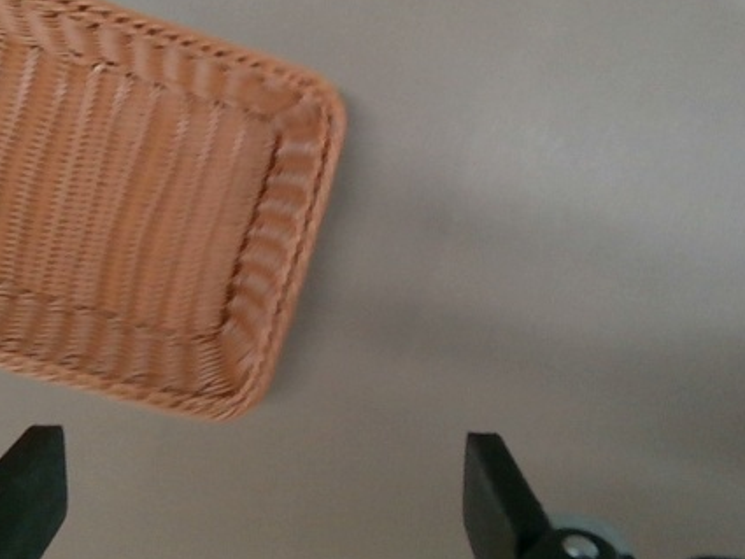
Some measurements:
Horizontal and vertical move so the jaws point at the brown basket located at (x=28, y=177), in cm? Number only. Positive means left and down.
Answer:
(18.9, -5.9)
How far must the jaws travel forward to reach the level of the brown basket located at (x=28, y=177), in cm? Number only.
Answer:
32.3
